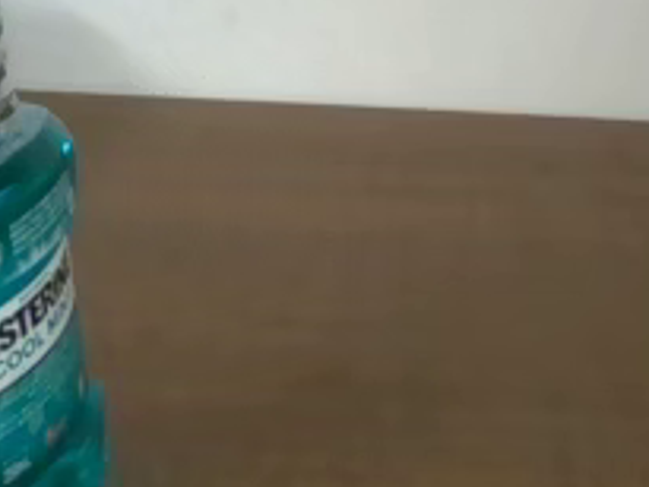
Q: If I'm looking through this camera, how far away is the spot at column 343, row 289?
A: ~45.4 centimeters.
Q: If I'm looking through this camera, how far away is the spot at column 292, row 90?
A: ~63.8 centimeters.
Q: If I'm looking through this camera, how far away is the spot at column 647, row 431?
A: ~37.7 centimeters.
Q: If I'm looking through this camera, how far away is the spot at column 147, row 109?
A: ~62.1 centimeters.
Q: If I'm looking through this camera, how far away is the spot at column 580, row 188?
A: ~54.8 centimeters.
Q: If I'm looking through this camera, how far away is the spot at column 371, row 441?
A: ~36.9 centimeters.
